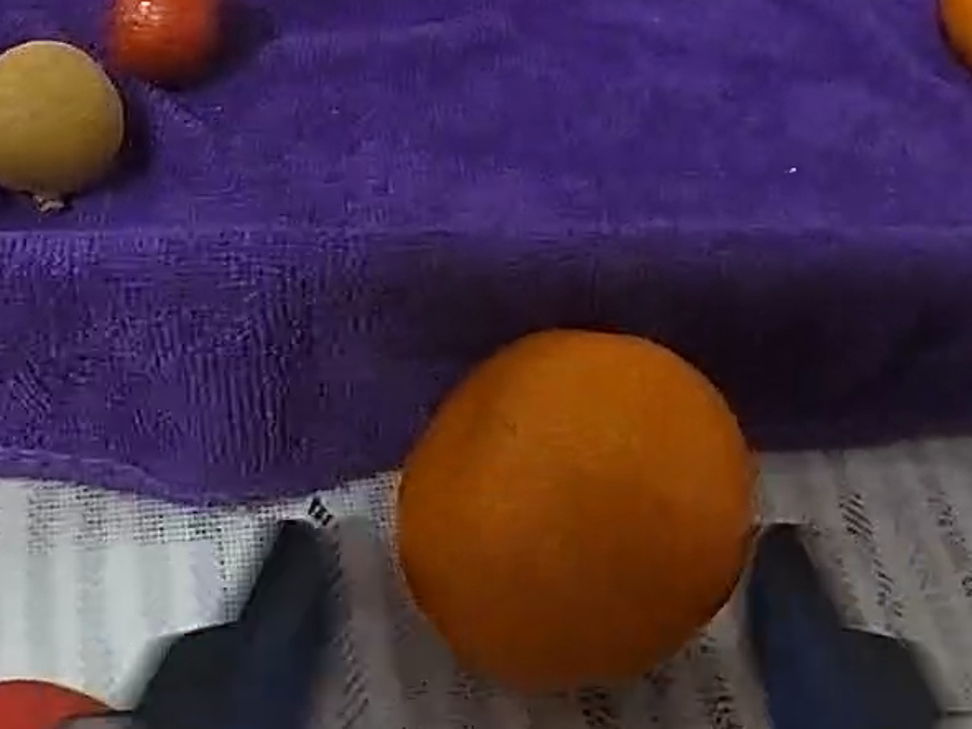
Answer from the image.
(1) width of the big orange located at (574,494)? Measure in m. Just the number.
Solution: 0.040
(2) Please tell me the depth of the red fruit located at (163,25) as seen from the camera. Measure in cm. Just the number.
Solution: 16.0
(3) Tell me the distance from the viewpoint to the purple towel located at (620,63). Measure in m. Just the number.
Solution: 0.199
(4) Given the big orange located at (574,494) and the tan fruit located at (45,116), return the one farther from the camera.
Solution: tan fruit
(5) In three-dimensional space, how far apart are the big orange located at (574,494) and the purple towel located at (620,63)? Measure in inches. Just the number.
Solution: 4.7
